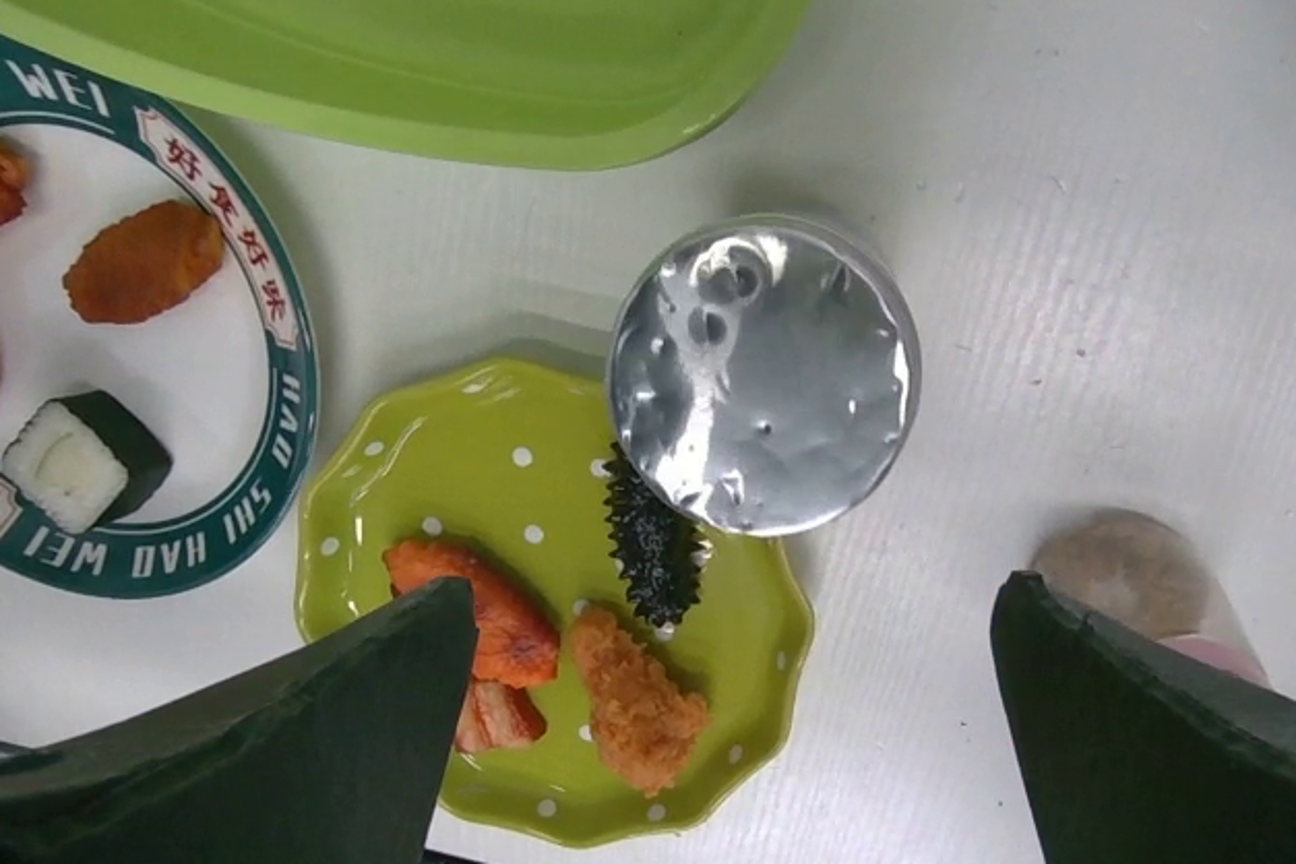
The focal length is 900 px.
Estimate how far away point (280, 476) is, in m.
0.326
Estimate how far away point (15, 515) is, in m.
0.350
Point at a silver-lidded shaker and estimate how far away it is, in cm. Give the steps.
Position in the image: (763, 375)
Edges: (762, 216), (762, 536)
Span in the image = 536 − 216 = 320 px
Actual span ≈ 5.7 cm
Distance = focal length × actual span / span in the image = 900 × 5.7 / 320 = 16.0 cm
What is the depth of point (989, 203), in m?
0.284
